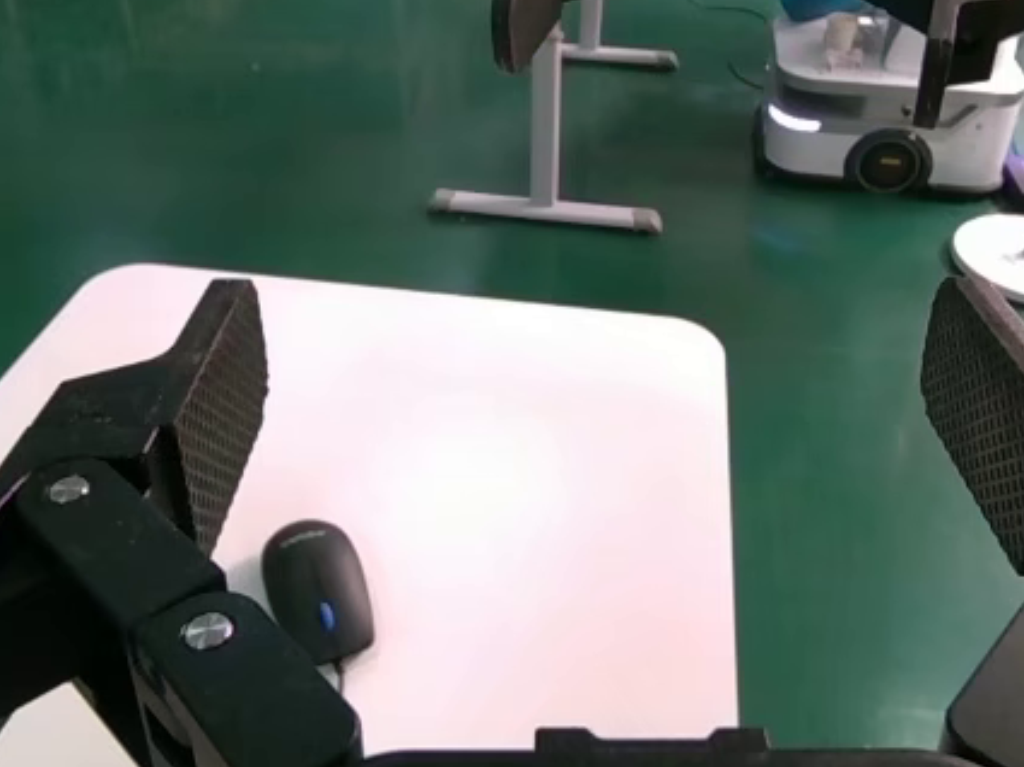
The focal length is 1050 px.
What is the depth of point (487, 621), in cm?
66.0
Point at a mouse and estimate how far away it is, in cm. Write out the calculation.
Position in the image: (316, 587)
Edges: (299, 521), (334, 662)
Span in pixels = √((334 − 299)² + (662 − 521)²) = 145 px
Physical span ≈ 8.3 cm
Depth = focal length × physical span / span in pixels = 1050 × 8.3 / 145 = 60.1 cm
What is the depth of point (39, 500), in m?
0.10
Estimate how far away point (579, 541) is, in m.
0.72
